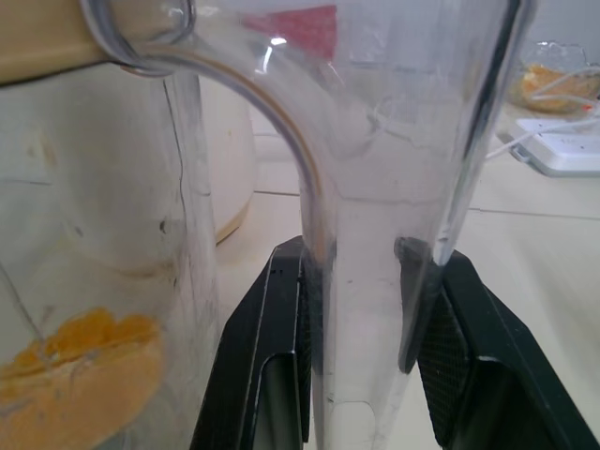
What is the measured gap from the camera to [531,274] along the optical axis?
0.25 metres

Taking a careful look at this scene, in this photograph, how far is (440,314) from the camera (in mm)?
67

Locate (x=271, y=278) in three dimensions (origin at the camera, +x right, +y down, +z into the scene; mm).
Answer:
(-5, 10, 70)

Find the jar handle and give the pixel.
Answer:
(375, 235)

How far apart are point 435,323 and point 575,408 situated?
2.3 centimetres

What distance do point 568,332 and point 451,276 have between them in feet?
0.67

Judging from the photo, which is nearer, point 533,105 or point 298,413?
point 298,413

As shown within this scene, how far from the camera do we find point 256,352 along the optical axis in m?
0.06

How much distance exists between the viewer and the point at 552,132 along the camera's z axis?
0.39 m

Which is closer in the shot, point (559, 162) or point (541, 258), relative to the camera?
point (541, 258)

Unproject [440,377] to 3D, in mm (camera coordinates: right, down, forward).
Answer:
(26, 28, 66)

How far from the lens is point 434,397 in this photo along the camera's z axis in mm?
69

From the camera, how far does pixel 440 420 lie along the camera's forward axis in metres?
0.07

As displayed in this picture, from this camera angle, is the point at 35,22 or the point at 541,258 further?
the point at 541,258

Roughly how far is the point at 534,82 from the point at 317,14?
0.55 metres

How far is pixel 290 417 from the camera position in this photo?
64 mm

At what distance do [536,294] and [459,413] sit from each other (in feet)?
0.71

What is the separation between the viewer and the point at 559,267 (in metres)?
0.26
